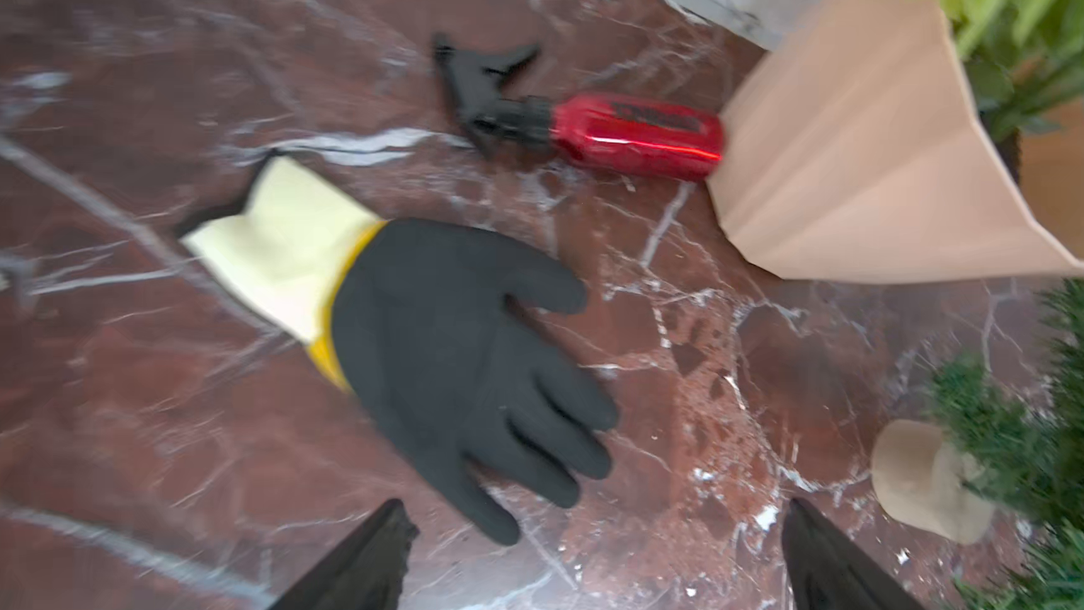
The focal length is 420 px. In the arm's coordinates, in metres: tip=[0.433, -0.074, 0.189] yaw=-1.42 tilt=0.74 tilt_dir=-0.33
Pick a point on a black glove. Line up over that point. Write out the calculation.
Black glove: pixel (465, 387)
Where the gripper would land: (487, 426)
Gap right in the picture: about -0.013 m
Gap up in the picture: about 0.019 m
Picture right, in the arm's axes = (cos(yaw), sin(yaw)) = (cos(-1.42), sin(-1.42)) = (0.150, -0.989)
Picture up, in the arm's axes = (-sin(yaw), cos(yaw)) = (0.989, 0.150)
Move = gap right * picture right + gap up * picture up = -0.013 * (0.150, -0.989) + 0.019 * (0.989, 0.150) = (0.017, 0.016) m
Goal = tip + move = (0.433, -0.074) + (0.017, 0.016) = (0.450, -0.058) m
Length of the move = sqrt(0.017^2 + 0.016^2) = 0.023 m
Lined up before moving (within 0.02 m)? 0.023 >= 0.02, so no
